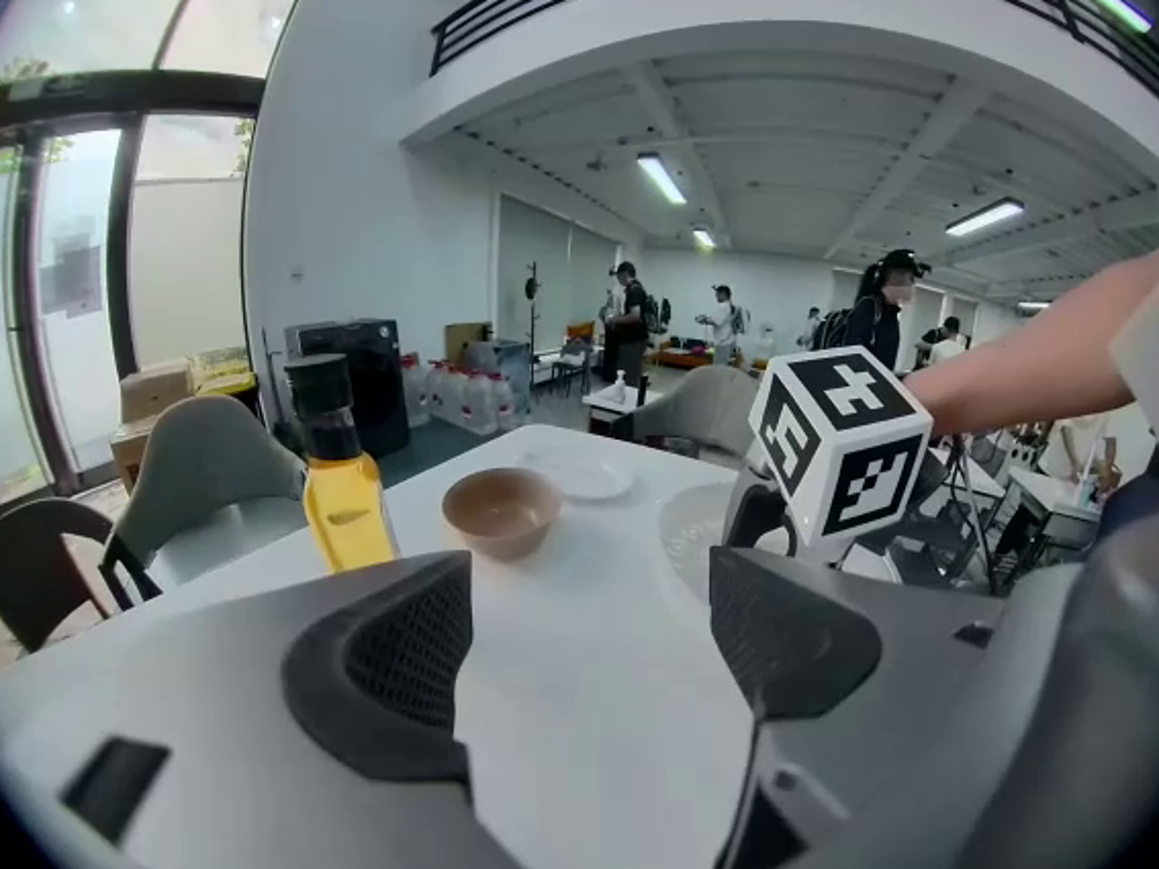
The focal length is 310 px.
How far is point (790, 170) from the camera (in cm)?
266.0
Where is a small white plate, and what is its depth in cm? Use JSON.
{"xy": [583, 477], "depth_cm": 47.2}
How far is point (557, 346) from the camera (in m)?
5.184
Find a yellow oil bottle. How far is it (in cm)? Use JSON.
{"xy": [342, 491], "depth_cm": 13.9}
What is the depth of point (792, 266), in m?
5.117
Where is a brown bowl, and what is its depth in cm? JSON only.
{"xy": [501, 510], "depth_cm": 35.7}
